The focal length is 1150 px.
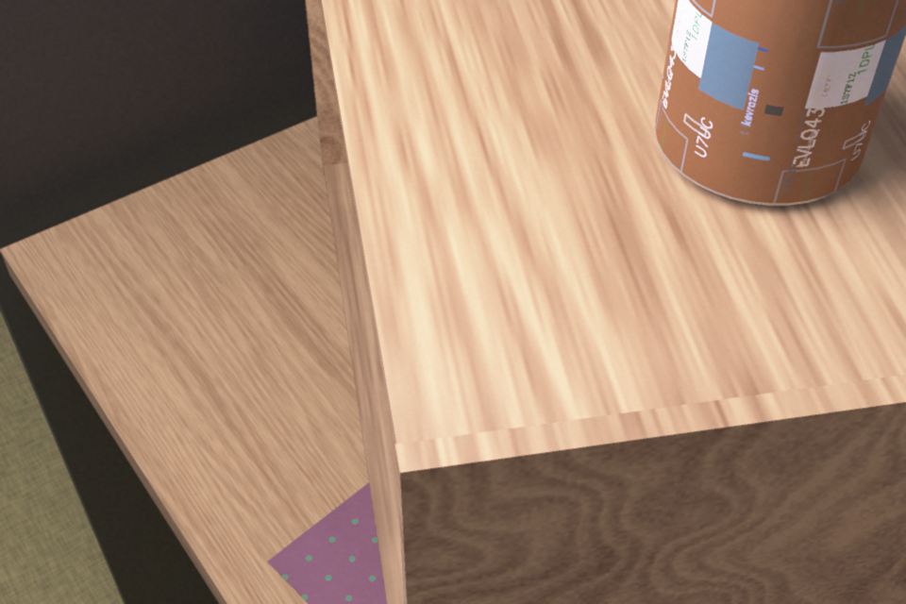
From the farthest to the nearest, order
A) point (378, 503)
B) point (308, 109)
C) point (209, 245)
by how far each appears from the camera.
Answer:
point (308, 109)
point (209, 245)
point (378, 503)

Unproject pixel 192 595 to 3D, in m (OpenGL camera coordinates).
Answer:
(-0.290, -0.326, -1.274)

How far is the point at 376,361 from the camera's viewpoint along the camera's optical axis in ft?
2.333

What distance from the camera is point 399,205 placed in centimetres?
39.4

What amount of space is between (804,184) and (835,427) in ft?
0.289

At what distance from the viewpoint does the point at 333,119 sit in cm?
81.0

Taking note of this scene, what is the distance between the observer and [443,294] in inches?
14.38

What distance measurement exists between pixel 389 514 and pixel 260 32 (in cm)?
40.5

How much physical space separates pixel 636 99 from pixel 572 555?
175mm

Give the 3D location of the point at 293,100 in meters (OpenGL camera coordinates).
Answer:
(-0.128, 0.162, -0.919)

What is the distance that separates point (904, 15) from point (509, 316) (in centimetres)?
15.1

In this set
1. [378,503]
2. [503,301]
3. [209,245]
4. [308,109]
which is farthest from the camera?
[308,109]

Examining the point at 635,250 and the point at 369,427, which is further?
the point at 369,427

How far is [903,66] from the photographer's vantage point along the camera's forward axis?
45.0 cm

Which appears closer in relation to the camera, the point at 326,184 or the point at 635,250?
the point at 635,250

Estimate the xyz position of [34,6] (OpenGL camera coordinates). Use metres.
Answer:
(-0.270, 0.191, -0.738)

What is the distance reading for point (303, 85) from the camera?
0.916 m

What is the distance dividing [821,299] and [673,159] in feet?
0.239

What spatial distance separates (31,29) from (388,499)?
0.388 m

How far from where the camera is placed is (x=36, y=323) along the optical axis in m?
0.900

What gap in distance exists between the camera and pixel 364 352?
71.6 cm

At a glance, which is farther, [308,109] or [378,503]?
[308,109]

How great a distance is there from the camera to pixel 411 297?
36.4 cm
